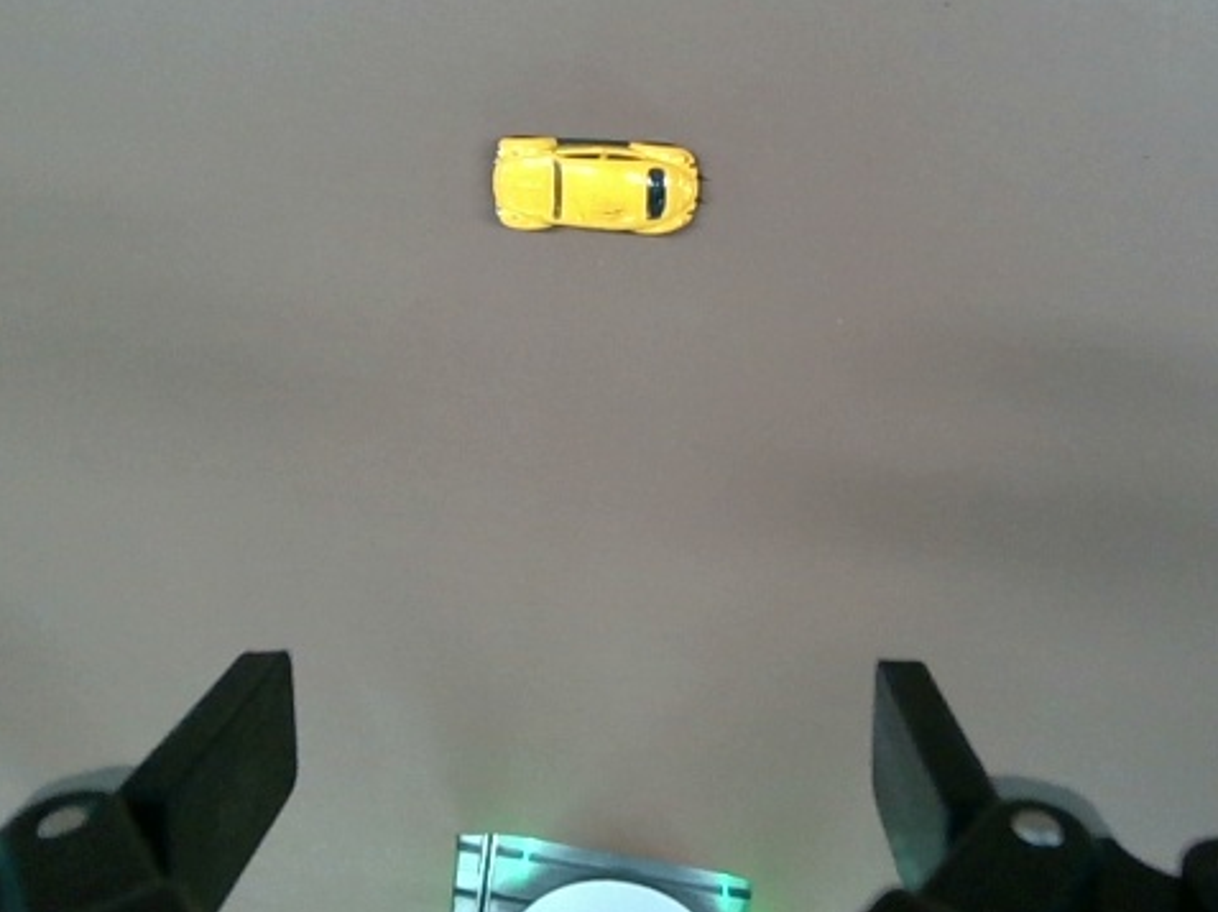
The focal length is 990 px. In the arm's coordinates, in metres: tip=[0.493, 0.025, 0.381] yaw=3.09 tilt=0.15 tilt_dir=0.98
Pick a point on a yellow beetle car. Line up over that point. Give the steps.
Yellow beetle car: at (552, 182)
Spot straight below the gripper: (685, 256)
Offset right in the image ≈ -0.065 m
Offset up in the image ≈ 0.044 m
Image right, in the arm's axes = (cos(yaw), sin(yaw)) = (cos(3.09), sin(3.09)) = (-0.999, 0.052)
Image up, in the arm's axes = (-sin(yaw), cos(yaw)) = (-0.052, -0.999)
Move = offset right * image right + offset up * image up = -0.065 * (-0.999, 0.052) + 0.044 * (-0.052, -0.999) = (0.063, -0.047) m
Target = tip + move = (0.493, 0.025) + (0.063, -0.047) = (0.556, -0.022) m
Distance to move = sqrt(0.063^2 + (-0.047)^2) = 0.079 m
Lined up before moving (within 0.02 m)? 0.079 >= 0.02, so no
